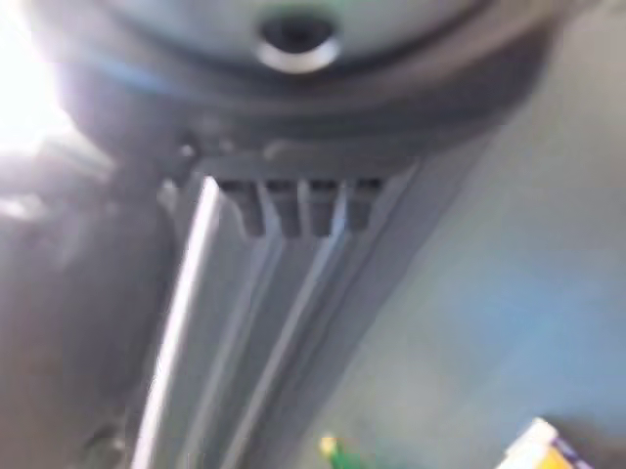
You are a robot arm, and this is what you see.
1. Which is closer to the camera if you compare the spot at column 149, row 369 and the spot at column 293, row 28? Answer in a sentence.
Comparing the spot at column 149, row 369 with the spot at column 293, row 28, the nearer to the camera is the spot at column 293, row 28.
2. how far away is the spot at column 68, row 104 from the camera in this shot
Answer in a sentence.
The camera sees the spot at column 68, row 104 at a depth of 53 mm.
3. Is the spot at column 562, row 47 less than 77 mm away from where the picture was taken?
No.
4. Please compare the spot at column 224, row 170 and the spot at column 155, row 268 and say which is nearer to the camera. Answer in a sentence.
Checking the spot at column 224, row 170 against the spot at column 155, row 268, the one with less depth is the spot at column 224, row 170.
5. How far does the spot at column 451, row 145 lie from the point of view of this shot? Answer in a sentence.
Relative to the camera, the spot at column 451, row 145 sits at a depth of 60 mm.
